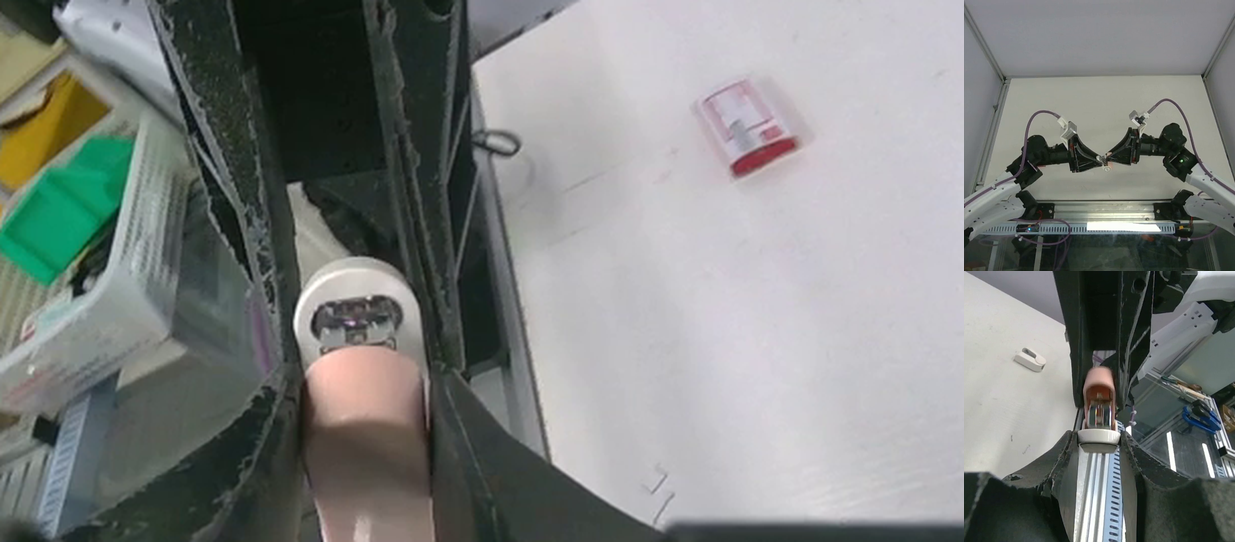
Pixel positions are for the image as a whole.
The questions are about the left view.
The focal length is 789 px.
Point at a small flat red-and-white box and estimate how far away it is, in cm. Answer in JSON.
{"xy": [746, 126], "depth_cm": 46.8}
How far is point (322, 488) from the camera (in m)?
0.131
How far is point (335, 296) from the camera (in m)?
0.162
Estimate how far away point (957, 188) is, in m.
0.387
